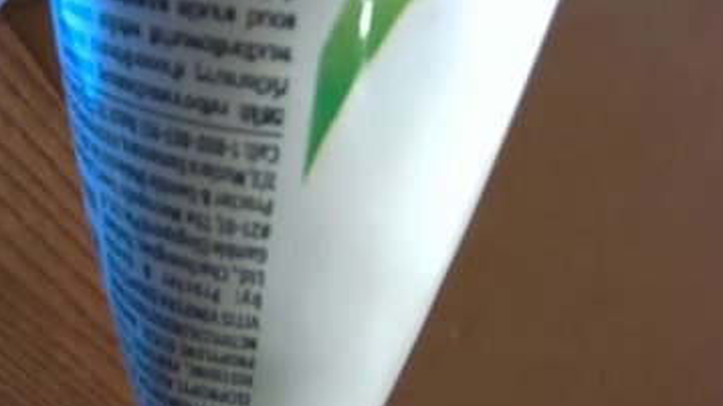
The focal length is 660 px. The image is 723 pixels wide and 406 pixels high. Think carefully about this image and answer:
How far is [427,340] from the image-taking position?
326 millimetres

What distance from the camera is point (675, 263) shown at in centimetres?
25.7

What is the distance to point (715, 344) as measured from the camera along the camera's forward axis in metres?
0.289

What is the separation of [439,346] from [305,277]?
284 mm

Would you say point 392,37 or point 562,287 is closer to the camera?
point 392,37

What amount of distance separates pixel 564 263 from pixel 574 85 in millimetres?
84

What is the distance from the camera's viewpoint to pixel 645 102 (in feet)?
0.682

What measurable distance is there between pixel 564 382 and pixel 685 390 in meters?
0.049

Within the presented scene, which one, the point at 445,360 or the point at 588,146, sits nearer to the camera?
the point at 588,146

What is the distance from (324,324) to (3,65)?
0.602 ft

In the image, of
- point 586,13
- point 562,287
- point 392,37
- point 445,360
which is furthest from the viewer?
point 445,360

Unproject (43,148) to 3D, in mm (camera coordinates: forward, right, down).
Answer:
(206, -106, -19)

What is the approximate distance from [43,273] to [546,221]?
17.8 centimetres

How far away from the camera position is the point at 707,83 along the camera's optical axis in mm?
201

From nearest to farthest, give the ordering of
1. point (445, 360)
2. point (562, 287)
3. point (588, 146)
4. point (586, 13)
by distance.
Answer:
1. point (586, 13)
2. point (588, 146)
3. point (562, 287)
4. point (445, 360)

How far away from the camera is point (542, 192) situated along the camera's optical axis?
0.241 m

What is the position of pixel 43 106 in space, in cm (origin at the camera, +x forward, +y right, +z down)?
(20.8, -10.7, -3.3)

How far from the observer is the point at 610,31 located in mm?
192

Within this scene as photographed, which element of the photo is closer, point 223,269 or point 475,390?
point 223,269

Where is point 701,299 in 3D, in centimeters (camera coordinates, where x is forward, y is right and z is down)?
(27.0, 12.6, 3.7)

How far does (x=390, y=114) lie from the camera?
0.164ft

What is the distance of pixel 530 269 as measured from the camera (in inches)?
10.75
